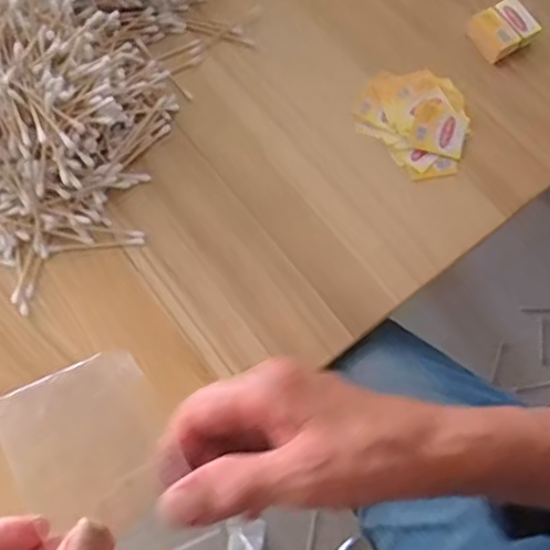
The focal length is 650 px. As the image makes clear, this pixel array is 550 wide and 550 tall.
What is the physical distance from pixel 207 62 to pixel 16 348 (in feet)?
0.88

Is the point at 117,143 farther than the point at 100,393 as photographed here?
Yes

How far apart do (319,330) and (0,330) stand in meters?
0.23

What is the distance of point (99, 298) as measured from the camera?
0.49 meters

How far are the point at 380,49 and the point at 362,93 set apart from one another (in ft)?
0.16

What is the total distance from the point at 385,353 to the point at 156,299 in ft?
0.57

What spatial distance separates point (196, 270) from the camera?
491mm

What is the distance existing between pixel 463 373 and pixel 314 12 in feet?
1.06

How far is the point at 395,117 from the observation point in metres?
0.52

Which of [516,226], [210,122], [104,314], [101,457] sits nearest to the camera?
[101,457]

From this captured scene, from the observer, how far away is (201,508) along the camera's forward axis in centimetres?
27.0

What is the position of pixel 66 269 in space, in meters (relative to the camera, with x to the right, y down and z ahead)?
(-0.151, -0.004, 0.493)

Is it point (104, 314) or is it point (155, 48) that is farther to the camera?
point (155, 48)

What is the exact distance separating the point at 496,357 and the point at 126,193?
682mm

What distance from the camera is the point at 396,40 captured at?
55.1 cm

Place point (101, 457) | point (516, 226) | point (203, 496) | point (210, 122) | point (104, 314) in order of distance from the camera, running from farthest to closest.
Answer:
1. point (516, 226)
2. point (210, 122)
3. point (104, 314)
4. point (101, 457)
5. point (203, 496)

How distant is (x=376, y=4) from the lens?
56.2 centimetres

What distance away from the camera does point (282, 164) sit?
51.7cm

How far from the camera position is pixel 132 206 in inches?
20.04

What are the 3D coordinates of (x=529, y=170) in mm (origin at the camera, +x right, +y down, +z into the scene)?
(201, -82, 503)

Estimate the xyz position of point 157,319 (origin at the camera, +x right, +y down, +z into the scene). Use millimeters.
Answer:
(-84, 32, 481)

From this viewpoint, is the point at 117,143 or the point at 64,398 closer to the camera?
the point at 64,398

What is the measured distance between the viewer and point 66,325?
480mm
